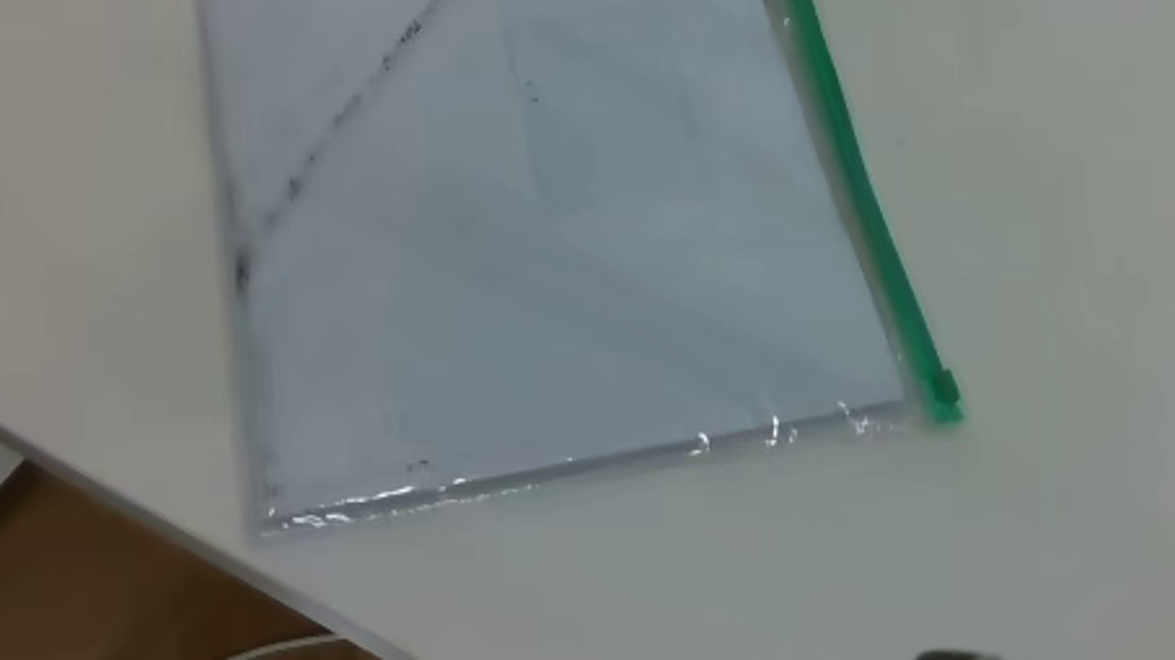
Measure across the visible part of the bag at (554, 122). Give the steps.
True size ≈ 23.8 cm
Edges: (218, 176), (836, 78)
Size in the image = √((836 − 218)² + (176 − 78)²) = 626 px
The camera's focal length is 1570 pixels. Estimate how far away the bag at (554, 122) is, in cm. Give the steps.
Distance from the camera = focal length × true size ÷ size in the image = 1570 × 23.8 ÷ 626 = 59.7 cm
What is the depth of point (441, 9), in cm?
62.8
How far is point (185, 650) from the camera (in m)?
1.354
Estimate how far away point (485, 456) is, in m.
0.524
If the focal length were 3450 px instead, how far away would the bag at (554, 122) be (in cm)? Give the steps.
Distance from the camera = focal length × true size ÷ size in the image = 3450 × 23.8 ÷ 626 = 131.2 cm
